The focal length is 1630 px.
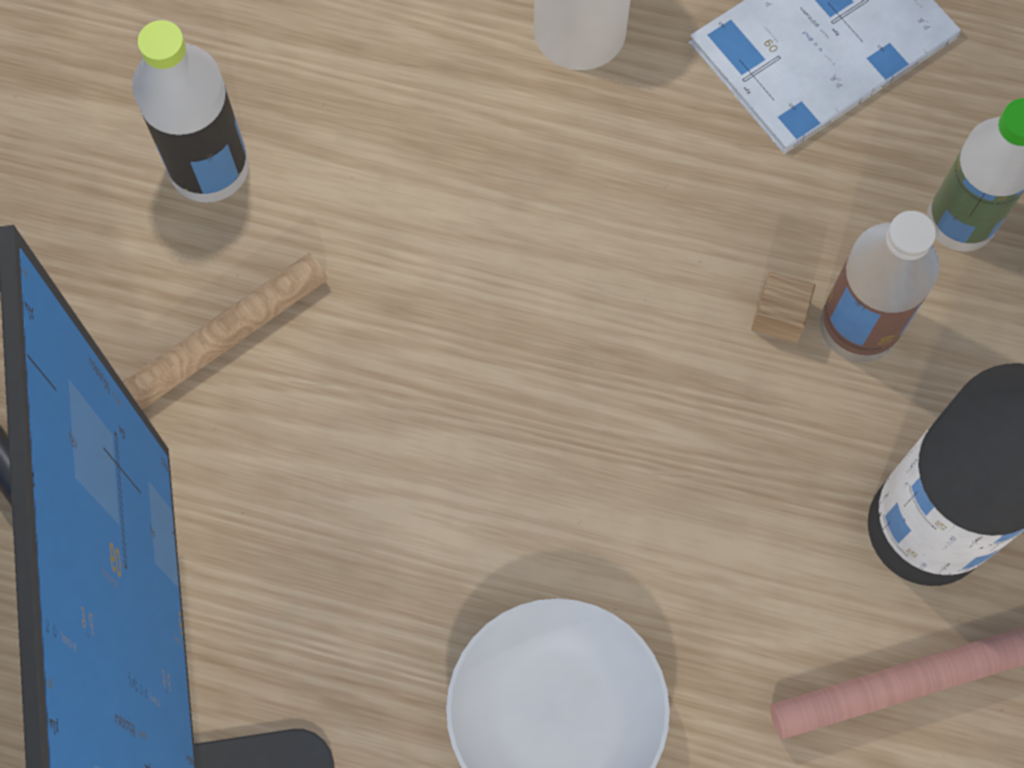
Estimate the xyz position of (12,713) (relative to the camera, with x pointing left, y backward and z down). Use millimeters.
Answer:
(350, -1143, 231)

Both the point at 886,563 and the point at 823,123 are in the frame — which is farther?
the point at 823,123

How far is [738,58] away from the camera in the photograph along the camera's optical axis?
4.263 feet

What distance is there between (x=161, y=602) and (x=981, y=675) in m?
0.561

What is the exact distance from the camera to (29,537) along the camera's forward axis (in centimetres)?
71.9

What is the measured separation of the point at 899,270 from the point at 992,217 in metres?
0.147

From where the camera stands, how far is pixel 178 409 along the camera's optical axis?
1215mm

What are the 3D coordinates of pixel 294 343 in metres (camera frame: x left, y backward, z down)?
(0.164, -1.232, -0.031)

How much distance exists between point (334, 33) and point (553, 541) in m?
0.454

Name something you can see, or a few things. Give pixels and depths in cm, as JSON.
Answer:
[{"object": "bowl", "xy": [557, 692], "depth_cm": 114.4}, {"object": "bottle", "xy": [880, 287], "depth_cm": 111.0}]

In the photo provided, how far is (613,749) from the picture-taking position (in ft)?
3.705

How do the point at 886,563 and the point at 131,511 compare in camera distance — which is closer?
the point at 131,511

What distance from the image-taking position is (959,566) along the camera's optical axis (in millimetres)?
1111

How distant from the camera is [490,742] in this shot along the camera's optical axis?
1.128m

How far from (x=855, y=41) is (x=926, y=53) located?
0.187 feet

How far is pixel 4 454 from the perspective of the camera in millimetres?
1177

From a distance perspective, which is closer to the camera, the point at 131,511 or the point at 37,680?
the point at 37,680

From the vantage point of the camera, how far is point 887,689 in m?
1.124
